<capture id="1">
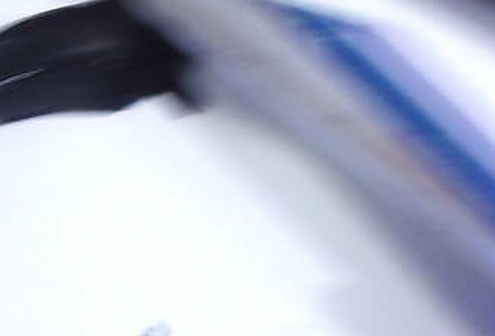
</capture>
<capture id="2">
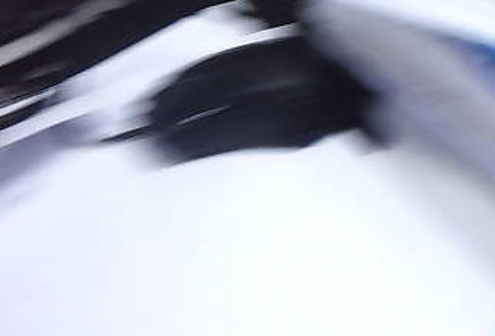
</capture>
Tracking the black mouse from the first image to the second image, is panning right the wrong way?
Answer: no
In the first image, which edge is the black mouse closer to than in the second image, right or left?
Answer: left
